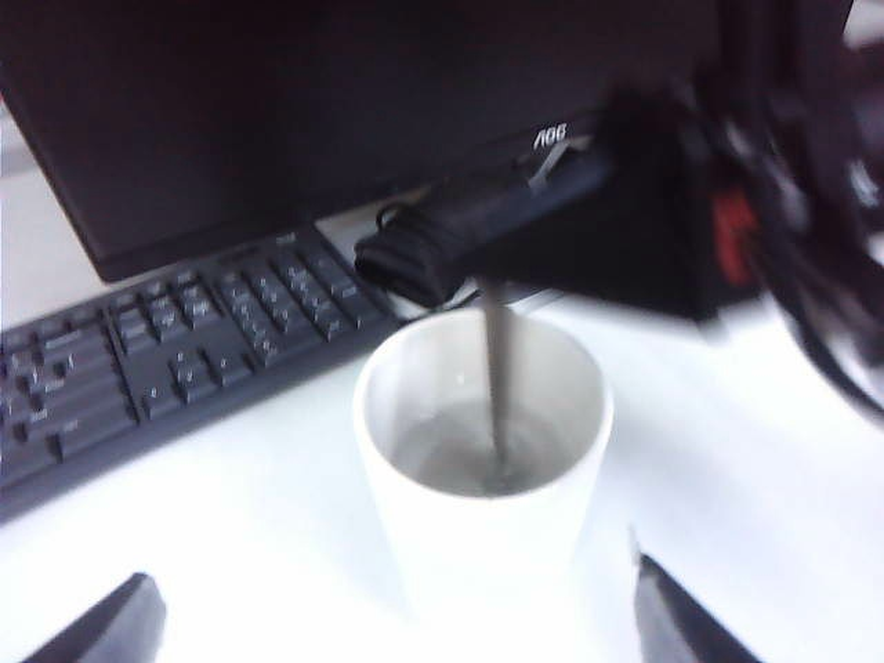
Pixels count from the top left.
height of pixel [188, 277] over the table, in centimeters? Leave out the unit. 2.3
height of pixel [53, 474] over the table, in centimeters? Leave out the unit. 1.9
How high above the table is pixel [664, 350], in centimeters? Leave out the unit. 0.0
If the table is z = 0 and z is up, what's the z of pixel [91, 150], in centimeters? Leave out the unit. 15.0
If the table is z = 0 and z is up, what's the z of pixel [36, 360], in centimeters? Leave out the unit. 2.2
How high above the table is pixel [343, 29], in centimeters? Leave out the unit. 17.8
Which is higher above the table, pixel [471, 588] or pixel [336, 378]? pixel [471, 588]
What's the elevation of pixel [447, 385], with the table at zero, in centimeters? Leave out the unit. 9.2
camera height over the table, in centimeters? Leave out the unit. 27.9
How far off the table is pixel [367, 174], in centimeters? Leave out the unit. 10.0
